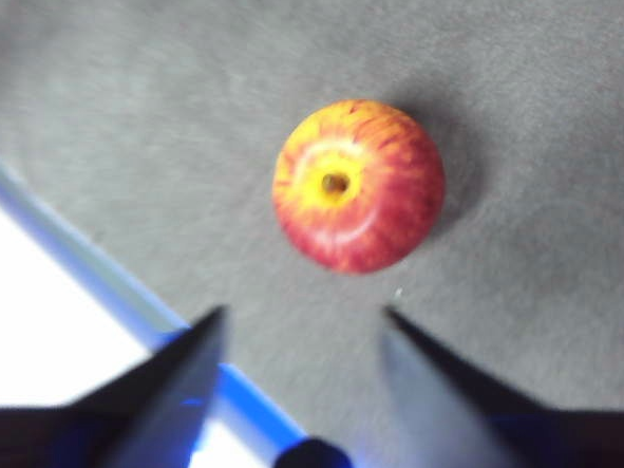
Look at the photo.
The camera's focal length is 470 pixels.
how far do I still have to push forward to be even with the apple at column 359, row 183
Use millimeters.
around 66 millimeters

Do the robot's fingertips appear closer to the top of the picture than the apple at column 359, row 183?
no

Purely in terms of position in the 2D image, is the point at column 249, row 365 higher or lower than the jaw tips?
lower

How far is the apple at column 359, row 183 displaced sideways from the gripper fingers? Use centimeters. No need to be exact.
2 centimeters to the right

